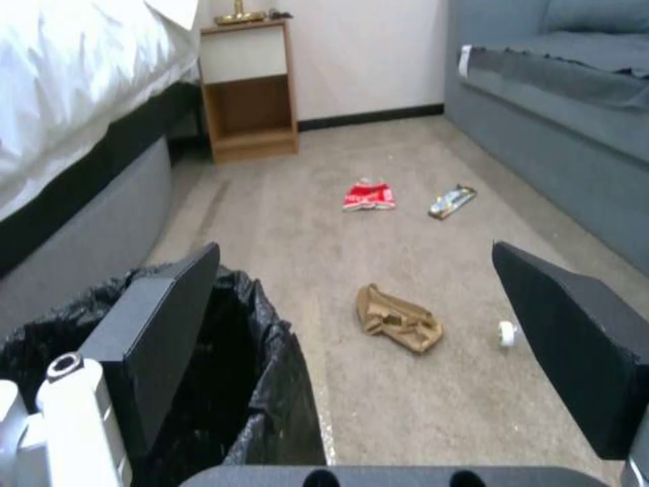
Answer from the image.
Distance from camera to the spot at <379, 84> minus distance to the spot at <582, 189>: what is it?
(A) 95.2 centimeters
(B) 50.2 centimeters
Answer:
(A) 95.2 centimeters
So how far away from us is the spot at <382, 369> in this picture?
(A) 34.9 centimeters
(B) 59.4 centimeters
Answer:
(B) 59.4 centimeters
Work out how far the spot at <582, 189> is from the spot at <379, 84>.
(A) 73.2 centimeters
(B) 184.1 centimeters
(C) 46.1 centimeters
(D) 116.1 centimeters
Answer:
(D) 116.1 centimeters
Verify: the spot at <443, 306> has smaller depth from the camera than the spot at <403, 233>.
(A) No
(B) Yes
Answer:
(B) Yes
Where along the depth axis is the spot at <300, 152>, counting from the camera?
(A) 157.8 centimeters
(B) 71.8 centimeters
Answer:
(A) 157.8 centimeters
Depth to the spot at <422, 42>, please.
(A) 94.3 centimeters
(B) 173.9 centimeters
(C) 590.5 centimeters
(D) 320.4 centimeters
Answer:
(B) 173.9 centimeters
